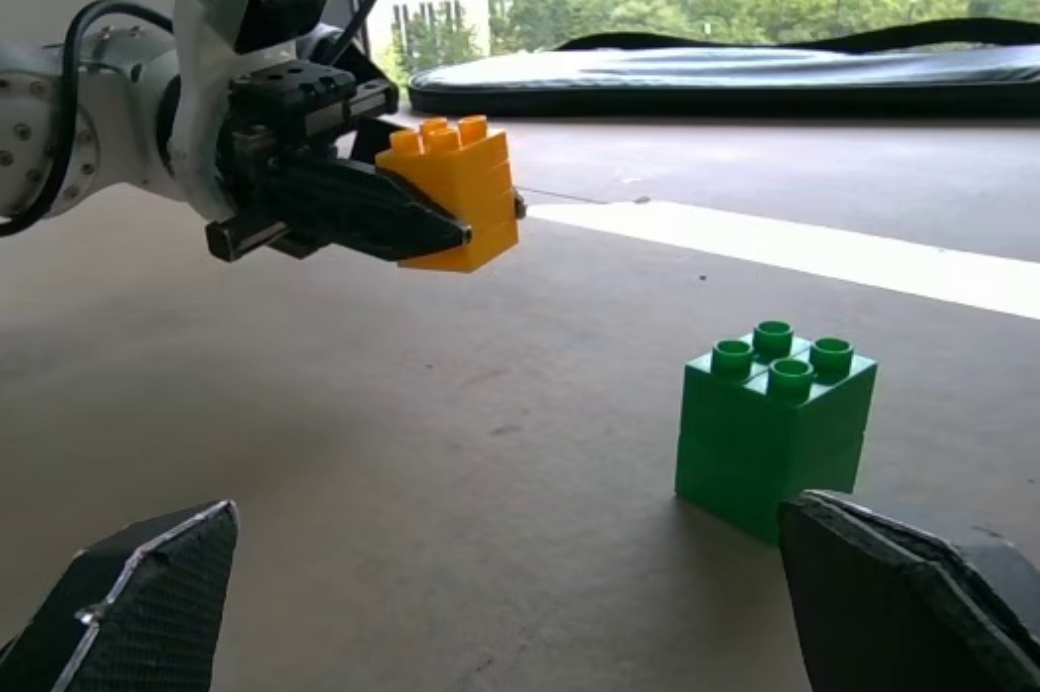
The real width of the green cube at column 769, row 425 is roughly 4.4 centimetres.
